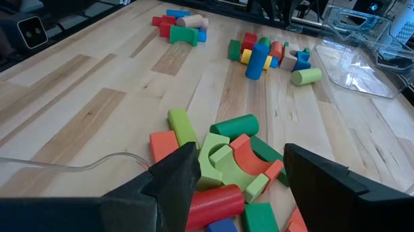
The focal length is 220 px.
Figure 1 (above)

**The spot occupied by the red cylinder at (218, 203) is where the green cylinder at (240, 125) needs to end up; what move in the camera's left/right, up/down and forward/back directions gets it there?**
0.027 m to the left, 0.066 m down, 0.085 m back

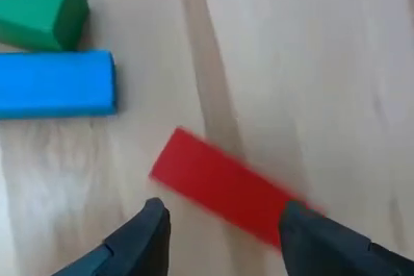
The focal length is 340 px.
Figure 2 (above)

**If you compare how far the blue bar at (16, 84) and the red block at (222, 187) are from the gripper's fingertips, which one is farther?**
the blue bar

